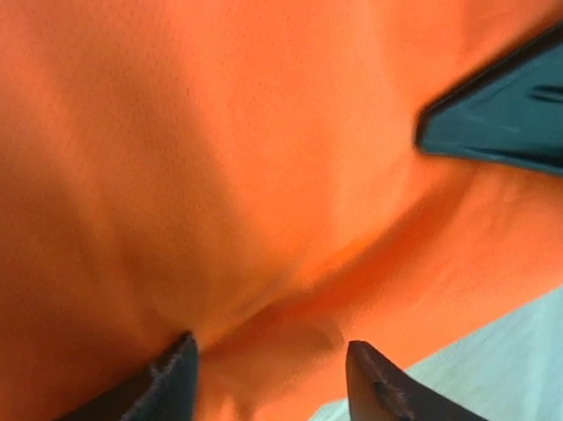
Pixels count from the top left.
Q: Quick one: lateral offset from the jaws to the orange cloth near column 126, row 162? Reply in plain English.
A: The side offset from the fingertips to the orange cloth works out to 34 millimeters left.
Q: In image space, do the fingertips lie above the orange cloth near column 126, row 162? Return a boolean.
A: False.
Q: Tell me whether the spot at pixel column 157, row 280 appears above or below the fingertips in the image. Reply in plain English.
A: In the image, the spot at pixel column 157, row 280 is above the fingertips.
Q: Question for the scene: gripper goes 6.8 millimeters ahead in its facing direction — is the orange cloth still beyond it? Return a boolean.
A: true
